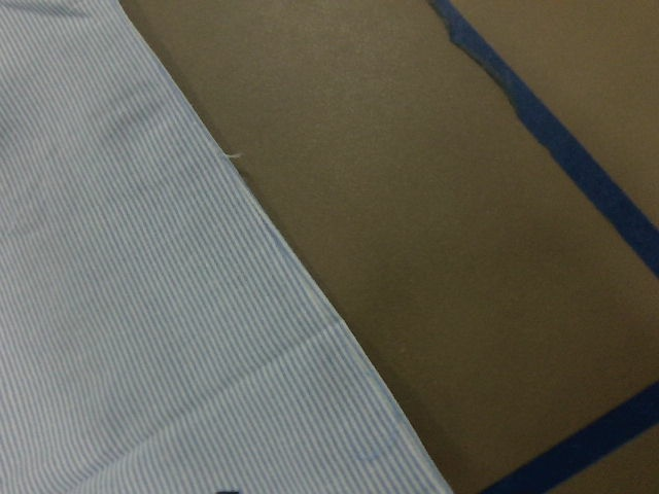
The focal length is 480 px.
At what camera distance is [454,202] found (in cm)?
17.5

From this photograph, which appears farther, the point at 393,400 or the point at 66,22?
the point at 66,22

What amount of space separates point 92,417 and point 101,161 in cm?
11.1

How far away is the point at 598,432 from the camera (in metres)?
0.151

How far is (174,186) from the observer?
0.205m

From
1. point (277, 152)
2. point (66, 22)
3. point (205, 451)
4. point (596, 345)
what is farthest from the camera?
point (66, 22)

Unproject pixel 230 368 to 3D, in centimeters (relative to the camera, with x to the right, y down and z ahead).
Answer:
(-3.8, 4.7, 18.2)

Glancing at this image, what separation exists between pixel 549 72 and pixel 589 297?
83mm

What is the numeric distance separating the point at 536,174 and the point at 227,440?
14.9cm

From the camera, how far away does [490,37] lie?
0.183 metres

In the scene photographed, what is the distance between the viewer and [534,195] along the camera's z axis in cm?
16.9

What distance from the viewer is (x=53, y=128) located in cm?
22.5

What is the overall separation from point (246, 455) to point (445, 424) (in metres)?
0.072

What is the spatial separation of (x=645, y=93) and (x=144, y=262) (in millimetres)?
201

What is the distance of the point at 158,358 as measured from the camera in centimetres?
19.0

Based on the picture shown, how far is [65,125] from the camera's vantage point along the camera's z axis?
22.4cm

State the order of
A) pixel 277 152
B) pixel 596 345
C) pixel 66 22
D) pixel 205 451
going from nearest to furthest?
pixel 596 345
pixel 205 451
pixel 277 152
pixel 66 22

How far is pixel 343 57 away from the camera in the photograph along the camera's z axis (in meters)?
0.198

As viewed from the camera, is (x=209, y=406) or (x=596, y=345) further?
(x=209, y=406)

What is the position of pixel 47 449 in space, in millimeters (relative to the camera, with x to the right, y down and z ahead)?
(-114, 82, 191)

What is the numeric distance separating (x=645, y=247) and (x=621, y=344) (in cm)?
3.3

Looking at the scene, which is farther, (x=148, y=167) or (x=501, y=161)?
(x=148, y=167)

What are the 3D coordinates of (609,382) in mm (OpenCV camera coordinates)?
(89, 44, 153)
